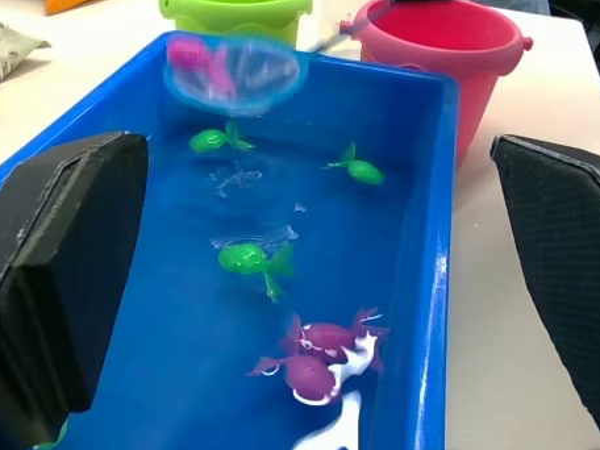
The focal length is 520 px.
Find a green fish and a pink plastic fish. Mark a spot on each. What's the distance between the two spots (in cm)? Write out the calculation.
Green fish: at (245, 259), depth ≈ 25.7 cm
Pink plastic fish: at (324, 341), depth ≈ 21.9 cm
Gap in the image plane ≈ 4.6 cm
Depth gap = 25.7 − 21.9 = 3.8 cm
Straight-line distance = √(gap in the image plane² + depth gap²) = √(4.6² + 3.8²) = 6.0 cm
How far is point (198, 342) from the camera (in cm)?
22.5
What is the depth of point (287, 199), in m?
0.308
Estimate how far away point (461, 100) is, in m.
0.321
